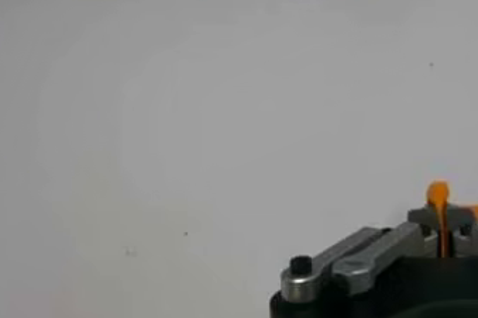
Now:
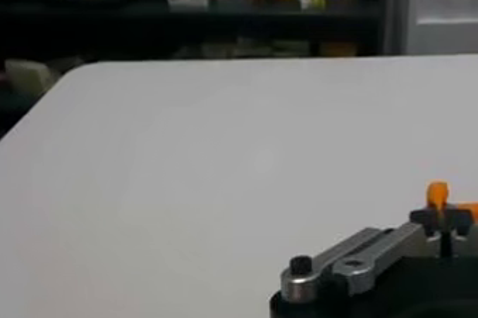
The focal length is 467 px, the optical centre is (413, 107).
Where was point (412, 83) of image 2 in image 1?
[452, 26]
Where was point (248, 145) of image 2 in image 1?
[221, 110]
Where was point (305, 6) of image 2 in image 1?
out of view
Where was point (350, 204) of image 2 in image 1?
[362, 215]
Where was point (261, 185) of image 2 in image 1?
[233, 175]
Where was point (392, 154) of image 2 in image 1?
[425, 132]
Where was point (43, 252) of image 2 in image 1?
out of view
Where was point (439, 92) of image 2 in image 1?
out of view
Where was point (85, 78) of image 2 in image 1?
out of view
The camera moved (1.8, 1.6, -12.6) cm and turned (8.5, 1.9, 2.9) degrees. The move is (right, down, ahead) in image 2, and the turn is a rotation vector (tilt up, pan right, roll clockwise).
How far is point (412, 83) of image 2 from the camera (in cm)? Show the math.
In image 1: (452, 26)
Lens distortion: small
Corrected for the turn = (452, 26) rotated by (-8.5, -1.9, -2.9) degrees = (434, 95)
Shift in x = 434 − 412 = 22 px
Pixels from centre = 434 − 413 = 21 px
Depth = (focal length × move right − pixels from centre × move ahead) / shift = (467 × 1.8 − 21 × (-12.6)) / 22 = (840.6 − (-264.6)) / 22 = 1105.2 / 22 = 50.2 cm
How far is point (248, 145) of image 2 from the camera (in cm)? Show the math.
In image 1: (221, 110)
Lens distortion: small
Corrected for the turn = (221, 110) rotated by (-8.5, -1.9, -2.9) degrees = (202, 191)
Shift in x = 202 − 248 = -46 px
Pixels from centre = 202 − 413 = -211 px
Depth = (focal length × move right − pixels from centre × move ahead) / shift = (467 × 1.8 − (-211) × (-12.6)) / (-46) = (840.6 − 2658.6) / (-46) = -1818 / (-46) = 39.5 cm
